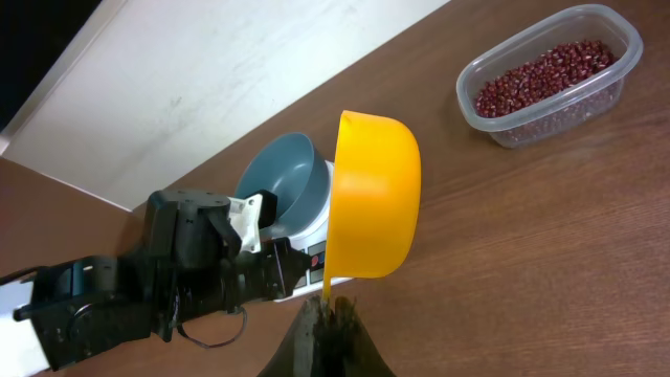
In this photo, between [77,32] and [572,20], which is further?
[77,32]

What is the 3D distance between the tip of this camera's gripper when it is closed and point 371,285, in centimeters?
35.3

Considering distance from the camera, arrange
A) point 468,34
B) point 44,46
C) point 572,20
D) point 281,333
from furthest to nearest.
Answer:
1. point 44,46
2. point 468,34
3. point 281,333
4. point 572,20

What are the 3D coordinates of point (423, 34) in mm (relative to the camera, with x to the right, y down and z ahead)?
(172, -290, 637)

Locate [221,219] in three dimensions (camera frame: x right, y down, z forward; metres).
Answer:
(-0.098, 0.028, 0.300)

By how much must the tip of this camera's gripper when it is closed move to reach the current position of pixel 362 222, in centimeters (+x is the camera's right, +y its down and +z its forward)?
(0.9, -2.5, 0.1)

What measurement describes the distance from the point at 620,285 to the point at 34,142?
1.225 meters

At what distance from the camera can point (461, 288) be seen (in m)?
0.363

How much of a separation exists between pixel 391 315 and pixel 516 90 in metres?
0.302

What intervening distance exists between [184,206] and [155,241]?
0.036 metres

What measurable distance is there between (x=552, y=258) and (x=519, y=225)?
0.045 meters

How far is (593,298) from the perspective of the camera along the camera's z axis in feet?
0.955

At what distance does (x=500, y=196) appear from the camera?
387 millimetres

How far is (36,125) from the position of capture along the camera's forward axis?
851 millimetres

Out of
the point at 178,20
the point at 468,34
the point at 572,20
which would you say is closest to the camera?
the point at 572,20

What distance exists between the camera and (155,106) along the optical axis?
815mm

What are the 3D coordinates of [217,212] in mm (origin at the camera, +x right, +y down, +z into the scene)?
(-101, 21, 298)

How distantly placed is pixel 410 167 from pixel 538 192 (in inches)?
13.03

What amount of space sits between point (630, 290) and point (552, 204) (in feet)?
0.326

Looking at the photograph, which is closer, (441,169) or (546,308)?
(546,308)

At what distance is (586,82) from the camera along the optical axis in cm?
31.2

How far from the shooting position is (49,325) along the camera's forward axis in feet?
0.791

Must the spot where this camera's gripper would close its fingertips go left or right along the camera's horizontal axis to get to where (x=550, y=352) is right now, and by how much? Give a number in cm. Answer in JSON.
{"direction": "right", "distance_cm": 18.9}

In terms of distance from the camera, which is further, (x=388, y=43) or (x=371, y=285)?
(x=388, y=43)

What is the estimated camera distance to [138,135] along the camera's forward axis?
2.908 ft

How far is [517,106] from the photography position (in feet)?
1.250

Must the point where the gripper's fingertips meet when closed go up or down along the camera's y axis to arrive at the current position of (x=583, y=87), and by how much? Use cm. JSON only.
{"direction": "up", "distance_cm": 12.8}
